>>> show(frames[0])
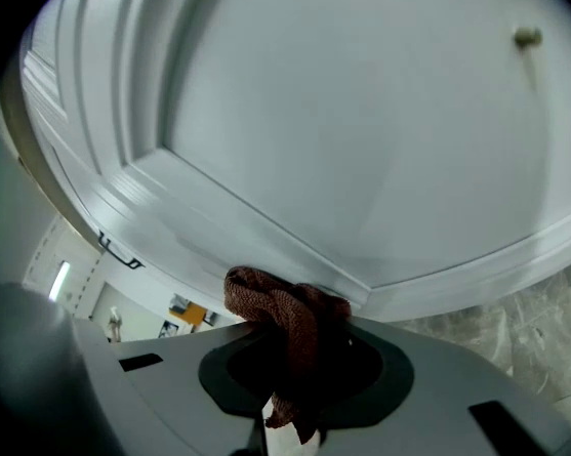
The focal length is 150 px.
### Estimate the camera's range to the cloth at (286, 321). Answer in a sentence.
That's 81 mm.

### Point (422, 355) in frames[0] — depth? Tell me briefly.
Roughly 39 mm.

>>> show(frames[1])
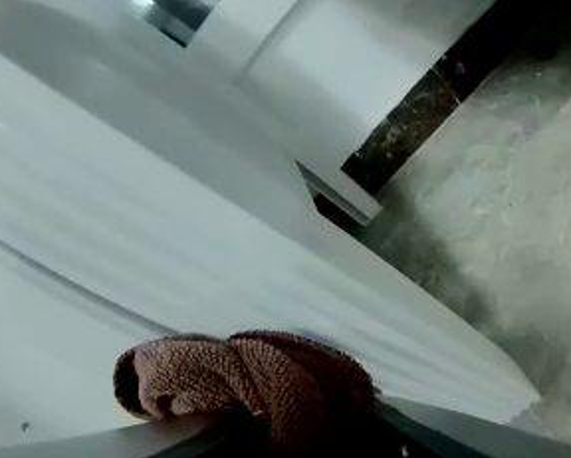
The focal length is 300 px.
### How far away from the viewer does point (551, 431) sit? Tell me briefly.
Estimated at 156 mm.

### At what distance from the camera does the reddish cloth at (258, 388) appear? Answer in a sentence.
That's 87 mm.

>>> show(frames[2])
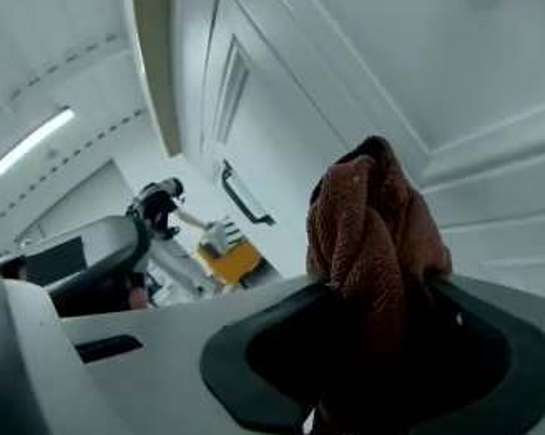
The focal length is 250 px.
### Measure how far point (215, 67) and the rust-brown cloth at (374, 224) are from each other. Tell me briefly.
roughly 223 mm

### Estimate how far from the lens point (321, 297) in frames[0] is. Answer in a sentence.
The camera is 92 mm from point (321, 297) in frames[0].

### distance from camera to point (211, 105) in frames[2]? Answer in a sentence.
It's about 296 mm away.

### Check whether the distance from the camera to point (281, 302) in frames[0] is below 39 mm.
no

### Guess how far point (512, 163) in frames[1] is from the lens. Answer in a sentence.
Its depth is about 338 mm.

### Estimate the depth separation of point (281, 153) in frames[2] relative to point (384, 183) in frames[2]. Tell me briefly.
Estimated 149 mm.

